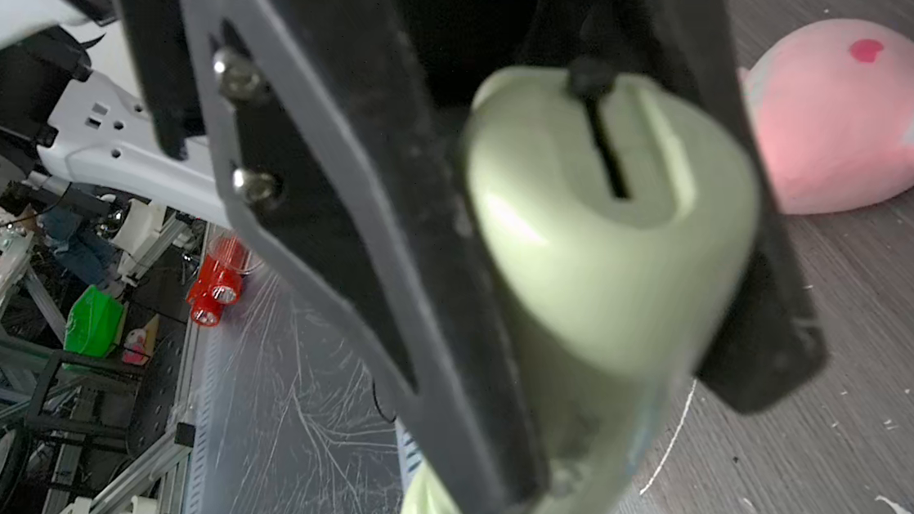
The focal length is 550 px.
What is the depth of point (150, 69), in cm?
9.5
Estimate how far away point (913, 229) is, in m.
0.295
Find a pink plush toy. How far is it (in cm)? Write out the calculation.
Pixel: (870, 112)
Endpoints: (846, 20), (903, 190)
Apparent span = √((903 − 846)² + (190 − 20)²) = 179 px
Real span ≈ 8.5 cm
Distance from the camera = focal length × real span ÷ apparent span = 550 × 8.5 ÷ 179 = 26.1 cm
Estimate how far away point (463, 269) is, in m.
0.057
